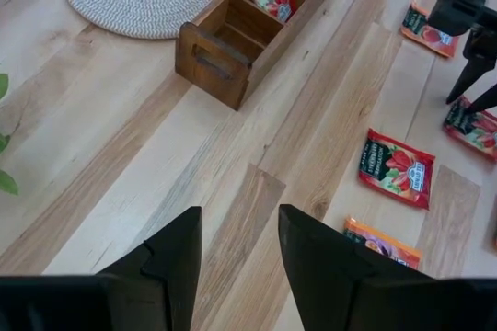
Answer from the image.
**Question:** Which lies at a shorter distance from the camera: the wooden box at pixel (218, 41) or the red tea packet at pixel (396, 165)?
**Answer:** It looks like the wooden box is nearer.

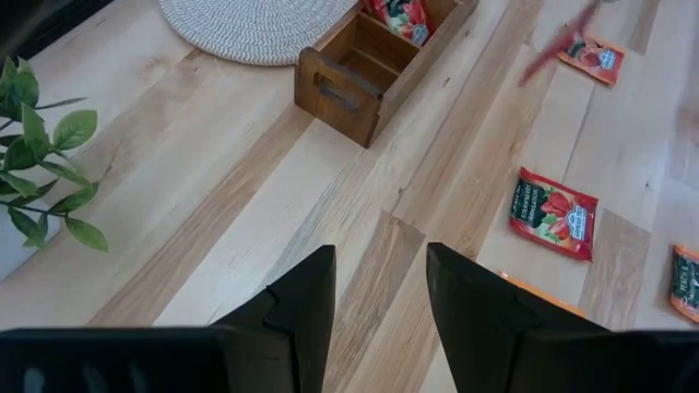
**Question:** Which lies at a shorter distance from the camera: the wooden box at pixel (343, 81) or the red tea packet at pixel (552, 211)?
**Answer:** It looks like the wooden box is nearer.

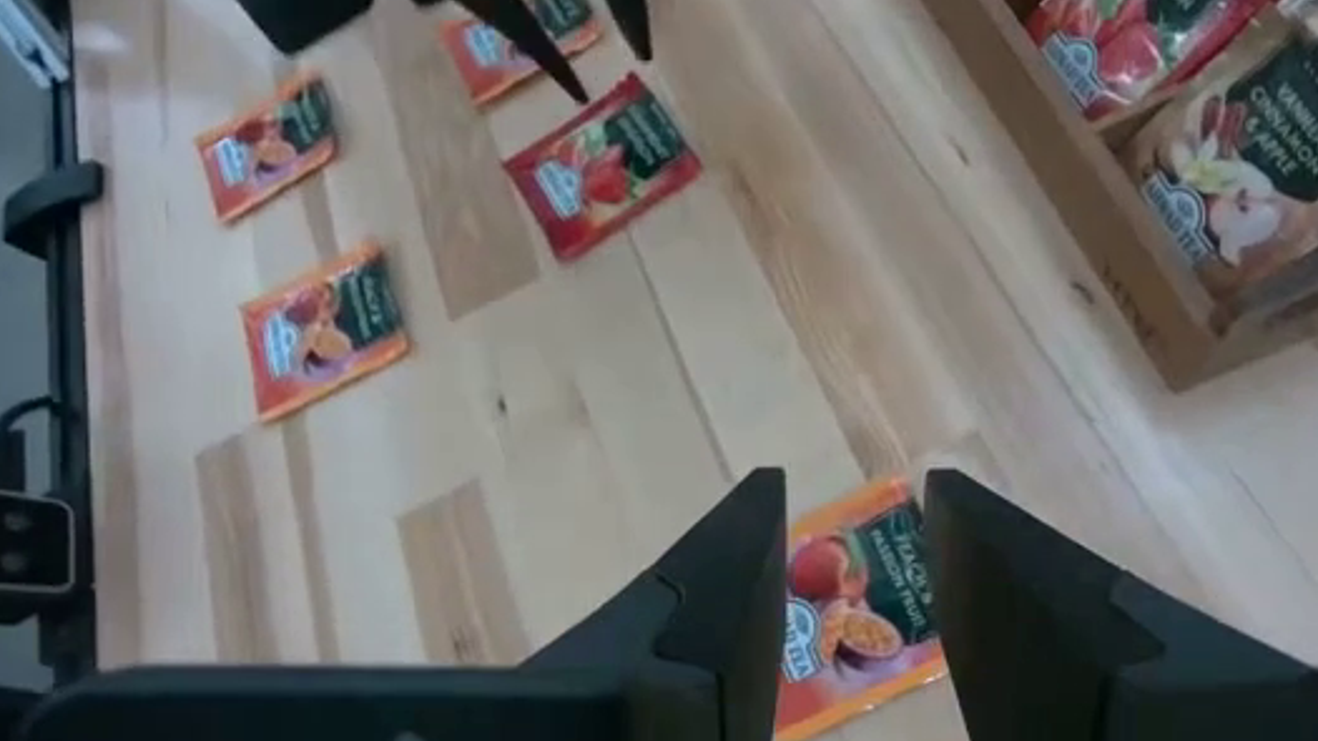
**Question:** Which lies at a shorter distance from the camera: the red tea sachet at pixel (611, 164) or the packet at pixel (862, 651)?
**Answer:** It looks like the packet is nearer.

